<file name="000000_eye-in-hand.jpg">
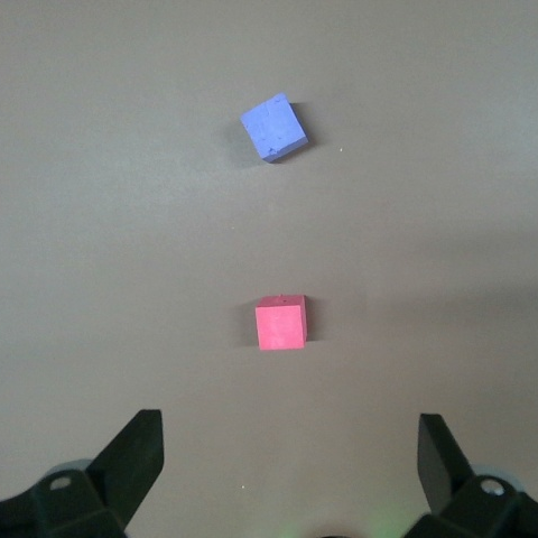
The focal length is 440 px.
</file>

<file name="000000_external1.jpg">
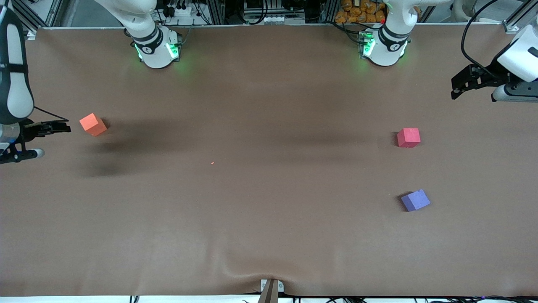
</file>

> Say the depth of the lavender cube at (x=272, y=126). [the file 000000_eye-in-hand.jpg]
52.7 cm
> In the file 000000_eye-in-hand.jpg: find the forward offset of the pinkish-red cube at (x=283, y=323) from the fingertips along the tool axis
40.5 cm
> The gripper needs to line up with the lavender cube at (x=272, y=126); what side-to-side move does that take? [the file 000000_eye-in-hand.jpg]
4.6 cm to the left
